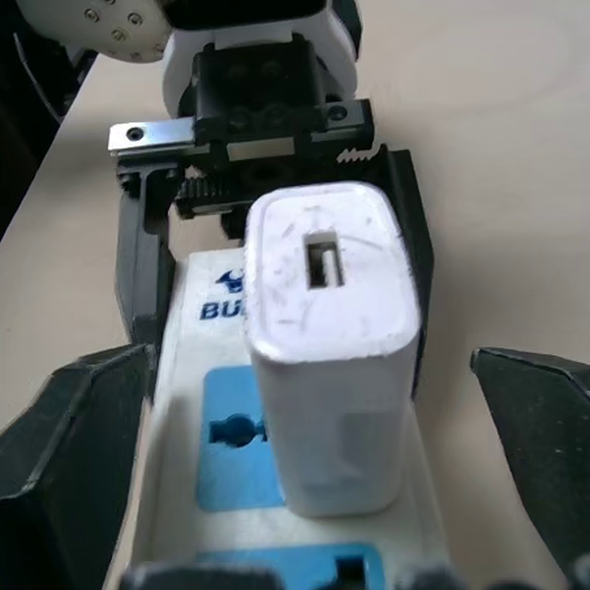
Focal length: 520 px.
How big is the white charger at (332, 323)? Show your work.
Real size: about 5.8 cm
Endpoints: (319, 184), (352, 514)
Size in pixels = sqrt((352 - 319)^2 + (514 - 184)^2) = 332 px
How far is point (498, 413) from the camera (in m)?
0.094
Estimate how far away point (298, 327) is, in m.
0.075
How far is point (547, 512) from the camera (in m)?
0.081
